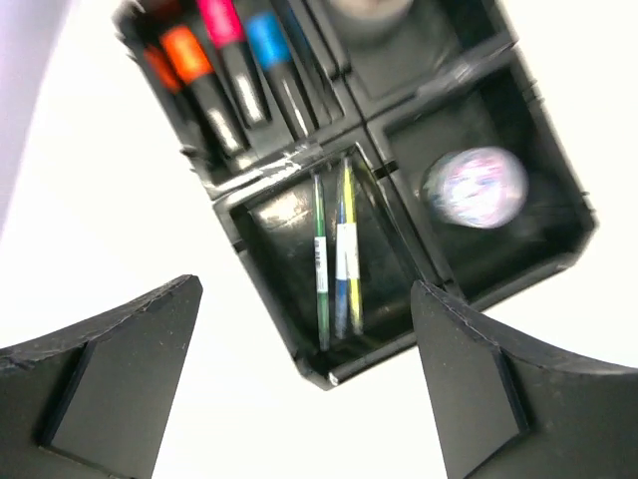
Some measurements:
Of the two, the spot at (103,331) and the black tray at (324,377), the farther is the black tray at (324,377).
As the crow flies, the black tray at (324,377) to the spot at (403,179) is 16.4cm.
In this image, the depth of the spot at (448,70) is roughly 26.8cm.
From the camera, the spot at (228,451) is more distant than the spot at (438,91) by 10.3cm.
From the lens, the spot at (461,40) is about 31.5cm away.
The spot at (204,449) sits 37.1cm from the camera.
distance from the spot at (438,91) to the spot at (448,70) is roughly 1.6cm
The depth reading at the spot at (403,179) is 27.4cm.
